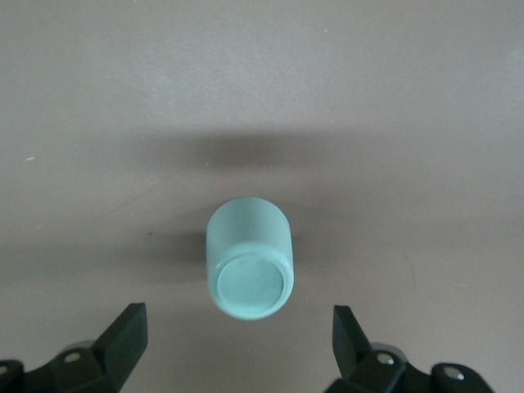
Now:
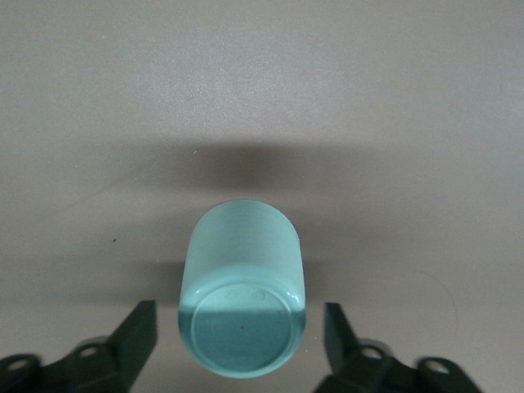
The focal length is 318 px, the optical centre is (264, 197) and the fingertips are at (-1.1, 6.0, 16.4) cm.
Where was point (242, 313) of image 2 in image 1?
[251, 273]
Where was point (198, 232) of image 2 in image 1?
[213, 225]
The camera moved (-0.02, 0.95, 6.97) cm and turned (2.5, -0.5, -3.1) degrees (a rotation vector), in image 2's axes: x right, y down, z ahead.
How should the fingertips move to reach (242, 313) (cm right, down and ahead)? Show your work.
Match in image 1: (251, 273)
Lens distortion: small
Without the rotation = (251, 273) rotated by (-2.5, 0.5, 3.1) degrees = (249, 287)
Disparity in y = 287 - 313 = -26 px
Pixels from centre = 287 - 197 = 90 px
Depth = (focal length × move down - pixels from centre × move ahead) / disparity = (318 × 0.95 - 90 × 6.97) / (-26) = (302.1 - 627.3) / (-26) = -325.2 / (-26) = 12.5 cm
Right of the camera = (x - centre x) × depth / focal length = (242 - 264) × 12.5 / 318 = -0.9 cm
Down from the camera = (y - centre y) × depth / focal length = (313 - 197) × 12.5 / 318 = 4.6 cm
From the fingertips = (right, down, depth) - fingertips = (-0.9, 4.6, 12.5) - (-1.1, 6.0, 16.4) = (0.2, -1.4, -3.9) cm
Between the fingers? no
